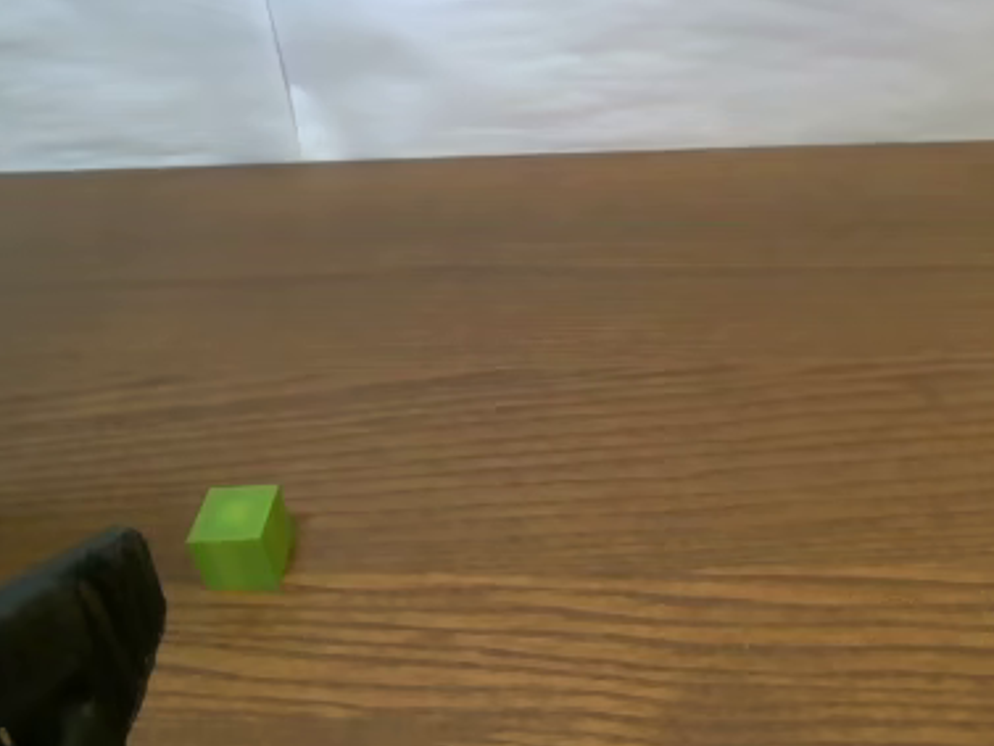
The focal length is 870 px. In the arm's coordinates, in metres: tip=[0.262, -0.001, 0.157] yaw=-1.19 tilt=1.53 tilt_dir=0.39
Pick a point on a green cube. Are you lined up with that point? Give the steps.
Green cube: at (243, 528)
Going straight down, the gripper lands: below the image
Offset right in the image ~ -0.129 m
Offset up in the image ~ 0.154 m
Image right, in the arm's axes = (cos(yaw), sin(yaw)) = (cos(-1.19), sin(-1.19)) = (0.372, -0.928)
Image up, in the arm's axes = (-sin(yaw), cos(yaw)) = (0.928, 0.372)
Move = offset right * image right + offset up * image up = -0.129 * (0.372, -0.928) + 0.154 * (0.928, 0.372) = (0.095, 0.177) m
New position = tip + move = (0.262, -0.001) + (0.095, 0.177) = (0.357, 0.176) m
Distance to move = sqrt(0.095**2 + 0.177**2) = 0.201 m
Lined up (within 0.02 m)? 0.201 >= 0.02, so no
